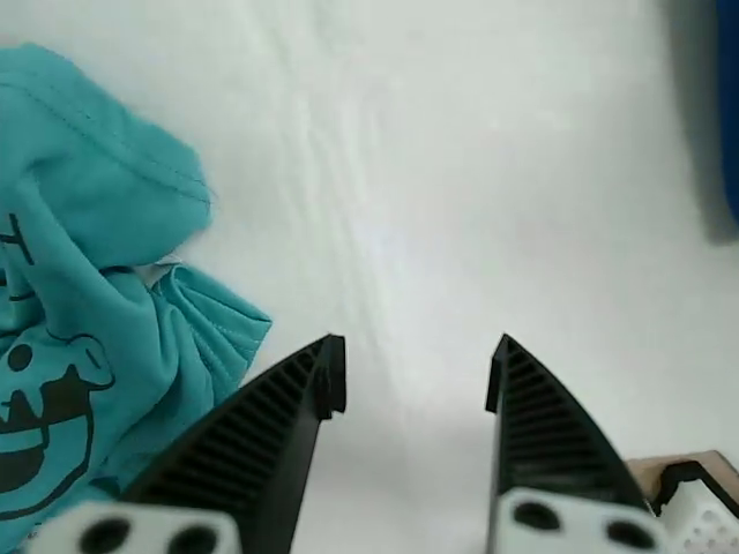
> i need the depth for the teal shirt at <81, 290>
7.0 in
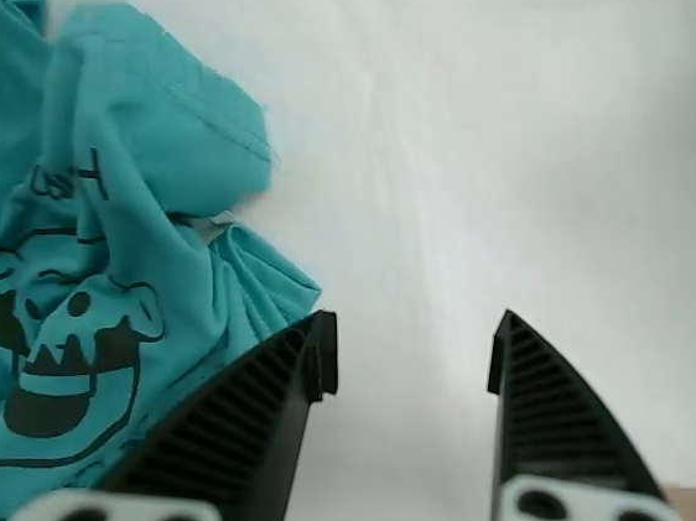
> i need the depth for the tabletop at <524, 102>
8.1 in
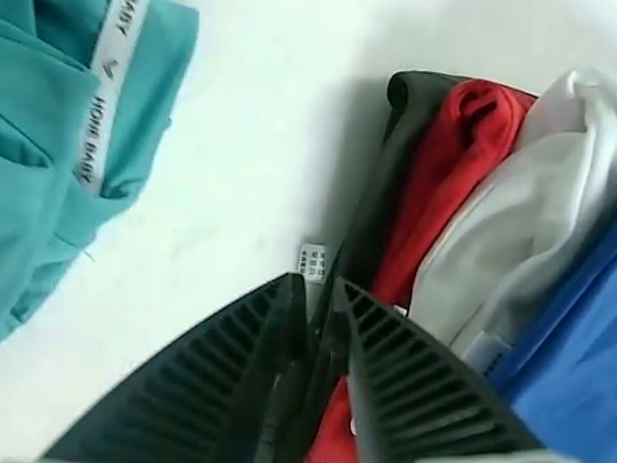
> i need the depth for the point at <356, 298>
5.0 in
